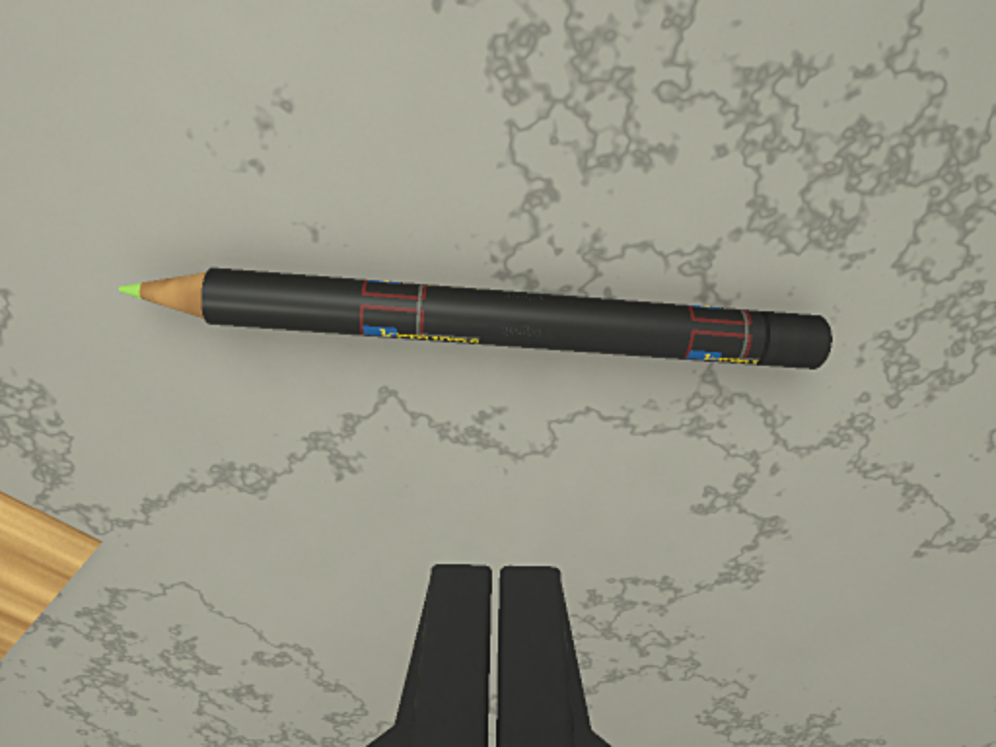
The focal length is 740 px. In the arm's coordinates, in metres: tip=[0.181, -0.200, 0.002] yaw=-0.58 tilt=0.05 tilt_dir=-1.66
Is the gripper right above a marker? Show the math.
Marker: pixel (493, 318)
Going straight down, the gripper lands at: (493, 343)
Gap right in the image ~ 0.000 m
Gap up in the image ~ 0.006 m
Image right, in the arm's axes = (cos(yaw), sin(yaw)) = (cos(-0.58), sin(-0.58)) = (0.836, -0.548)
Image up, in the arm's axes = (-sin(yaw), cos(yaw)) = (0.548, 0.836)
Move = gap right * image right + gap up * image up = 0.000 * (0.836, -0.548) + 0.006 * (0.548, 0.836) = (0.003, 0.005) m
New position = tip + move = (0.181, -0.200) + (0.003, 0.005) = (0.184, -0.195) m
Distance to move = sqrt(0.003**2 + 0.005**2) = 0.006 m
Lined up (within 0.02 m)? 0.006 < 0.02, so yes
